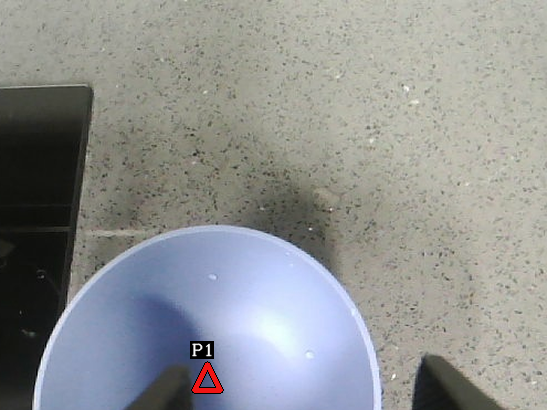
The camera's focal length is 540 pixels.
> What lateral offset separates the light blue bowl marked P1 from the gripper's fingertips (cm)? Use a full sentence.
To be in line with the light blue bowl marked P1, the fingertips should slide 5.2 cm left.
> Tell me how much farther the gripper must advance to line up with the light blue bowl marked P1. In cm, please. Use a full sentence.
Along where the gripper points, the separation between its tips and the light blue bowl marked P1 is 15.3 cm.
